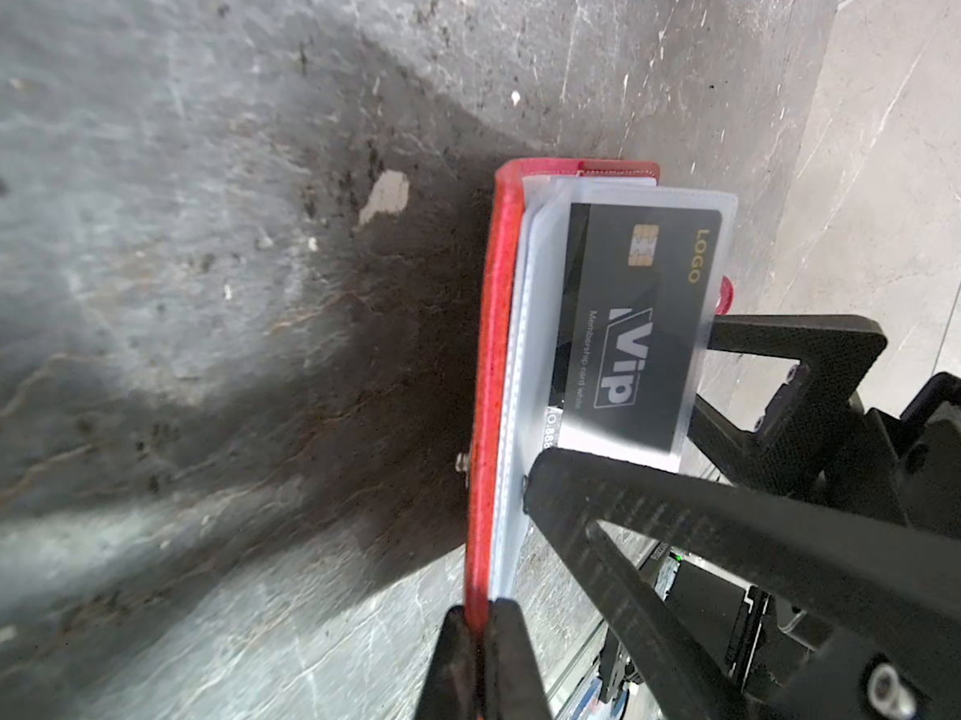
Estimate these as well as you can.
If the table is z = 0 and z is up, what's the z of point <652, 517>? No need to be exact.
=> Approx. 2 in
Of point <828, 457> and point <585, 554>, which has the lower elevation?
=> Point <585, 554>
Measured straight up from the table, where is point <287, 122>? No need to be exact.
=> Approx. 0 in
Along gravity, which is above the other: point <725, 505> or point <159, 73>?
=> Point <725, 505>
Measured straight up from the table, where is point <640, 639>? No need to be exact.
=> Approx. 2 in
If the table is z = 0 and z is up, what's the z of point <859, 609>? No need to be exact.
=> Approx. 3 in
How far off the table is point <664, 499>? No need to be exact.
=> Approx. 2 in
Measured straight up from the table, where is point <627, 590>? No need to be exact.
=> Approx. 2 in
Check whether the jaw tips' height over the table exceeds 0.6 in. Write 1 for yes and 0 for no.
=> 1
